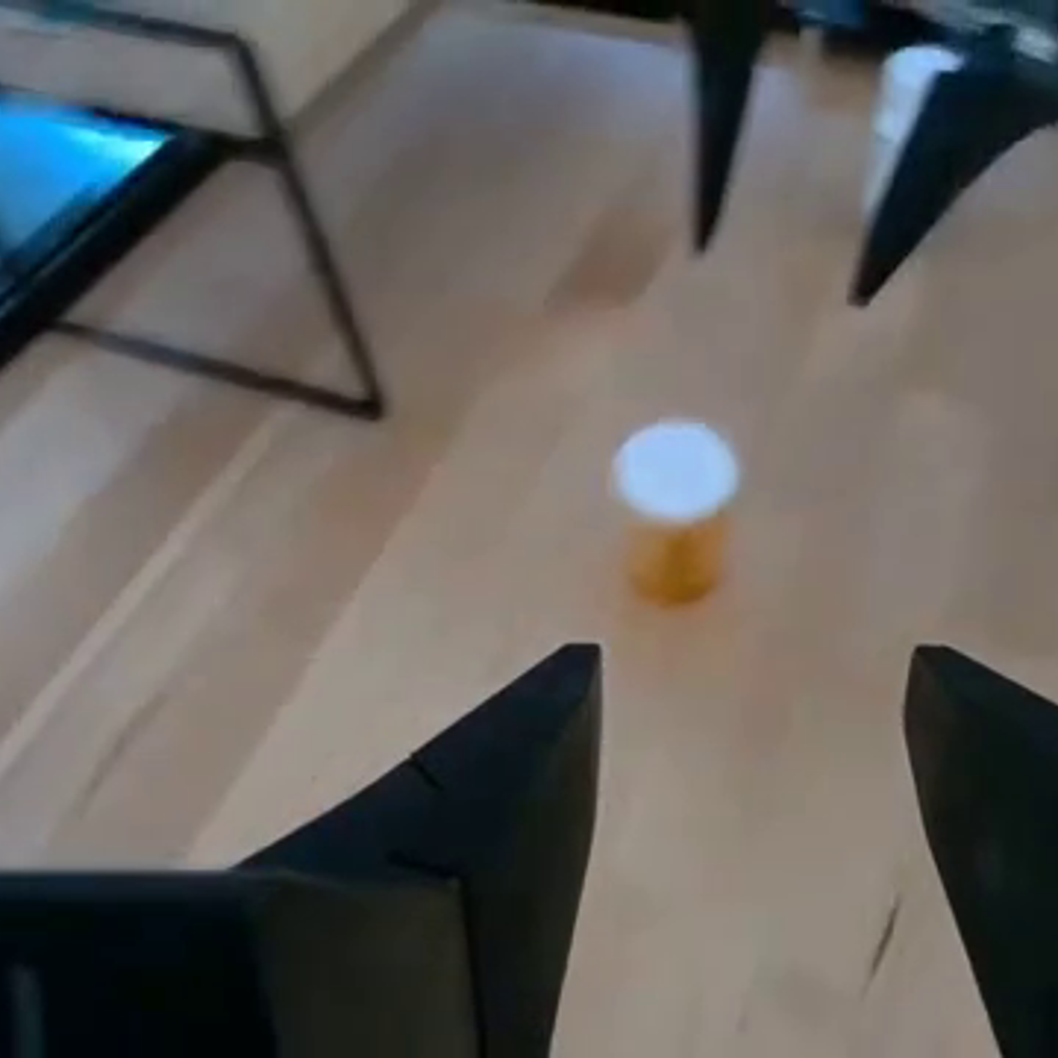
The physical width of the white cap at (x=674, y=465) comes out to 5 centimetres.
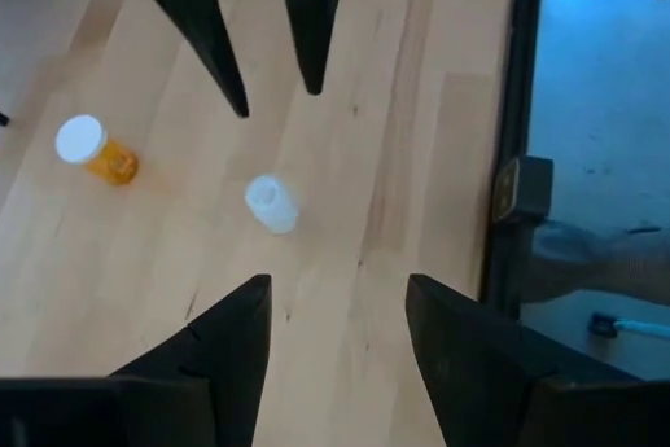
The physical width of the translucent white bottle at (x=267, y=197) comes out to 4 centimetres.
